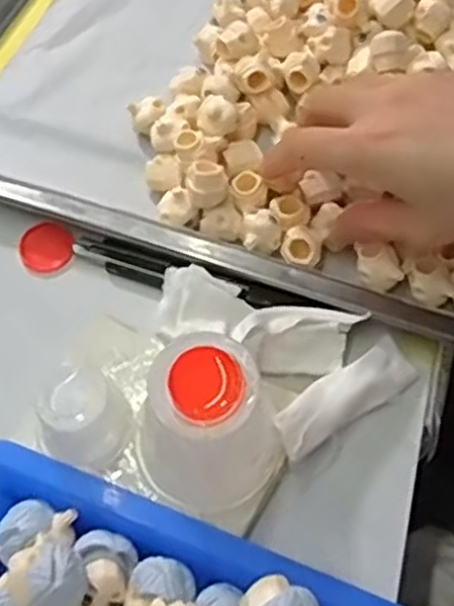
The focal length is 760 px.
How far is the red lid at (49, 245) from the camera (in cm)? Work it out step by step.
Opposite edges: (17, 248), (73, 248)
Real size ~ 2.7 cm
Size in the image = 73 - 17 = 56 px
Distance from the camera = focal length * real size / size in the image = 760 * 2.7 / 56 = 36.6 cm
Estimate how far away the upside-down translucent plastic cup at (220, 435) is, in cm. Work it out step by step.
Opposite edges: (206, 332), (206, 516)
Real size ~ 6.9 cm
Size in the image = 516 - 332 = 184 px
Distance from the camera = focal length * real size / size in the image = 760 * 6.9 / 184 = 28.5 cm
